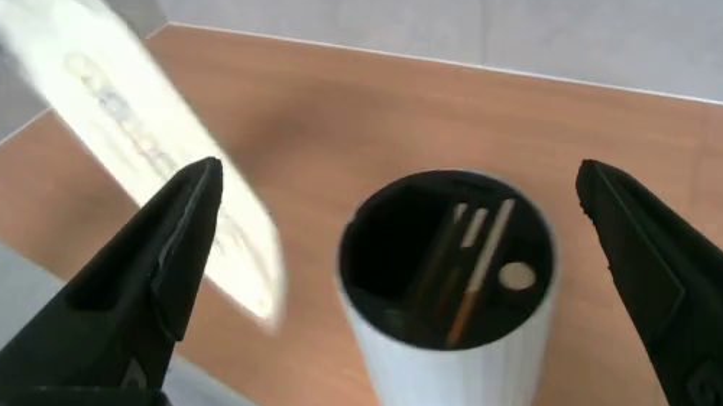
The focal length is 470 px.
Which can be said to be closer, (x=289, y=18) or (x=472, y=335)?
(x=472, y=335)

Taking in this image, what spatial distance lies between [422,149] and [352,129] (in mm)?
132

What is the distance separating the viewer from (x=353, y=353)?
50.3cm

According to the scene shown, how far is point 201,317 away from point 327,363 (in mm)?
173

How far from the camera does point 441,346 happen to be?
11.13 inches

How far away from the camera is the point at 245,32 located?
0.993m

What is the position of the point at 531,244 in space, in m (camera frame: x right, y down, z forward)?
(0.113, 0.028, 0.315)

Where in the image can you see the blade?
[139, 126]

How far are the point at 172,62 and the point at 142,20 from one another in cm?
12.4

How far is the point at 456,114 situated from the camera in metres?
0.737

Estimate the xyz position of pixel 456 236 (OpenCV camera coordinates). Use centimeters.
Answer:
(6.6, 2.3, 33.1)

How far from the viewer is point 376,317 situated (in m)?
0.302

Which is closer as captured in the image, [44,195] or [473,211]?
[473,211]

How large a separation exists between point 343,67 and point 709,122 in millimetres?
587

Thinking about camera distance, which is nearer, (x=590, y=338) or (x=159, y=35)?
(x=590, y=338)

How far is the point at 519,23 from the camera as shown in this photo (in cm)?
66.8

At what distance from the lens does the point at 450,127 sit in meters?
0.717

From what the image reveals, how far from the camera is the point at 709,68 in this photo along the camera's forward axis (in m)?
0.580
